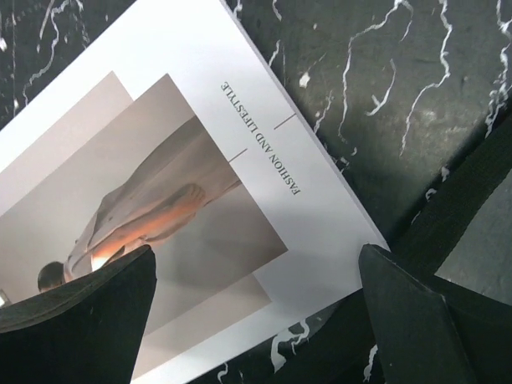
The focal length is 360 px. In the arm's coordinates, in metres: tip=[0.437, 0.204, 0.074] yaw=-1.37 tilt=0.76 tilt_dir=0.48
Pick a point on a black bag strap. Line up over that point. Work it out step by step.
Black bag strap: pixel (487, 176)
Spot straight below the gripper: (253, 239)
Error right in the image ≈ 0.102 m
Error up in the image ≈ 0.027 m
Image right, in the arm's axes = (cos(yaw), sin(yaw)) = (cos(-1.37), sin(-1.37)) = (0.199, -0.980)
Image up, in the arm's axes = (-sin(yaw), cos(yaw)) = (0.980, 0.199)
Move = error right × image right + error up × image up = 0.102 × (0.199, -0.980) + 0.027 × (0.980, 0.199) = (0.047, -0.095) m
Target = tip + move = (0.437, 0.204) + (0.047, -0.095) = (0.484, 0.109) m
Length of the move = √(0.047² + (-0.095)²) = 0.106 m
Lined up to begin with (within 0.02 m)? 0.106 ≥ 0.02, so no
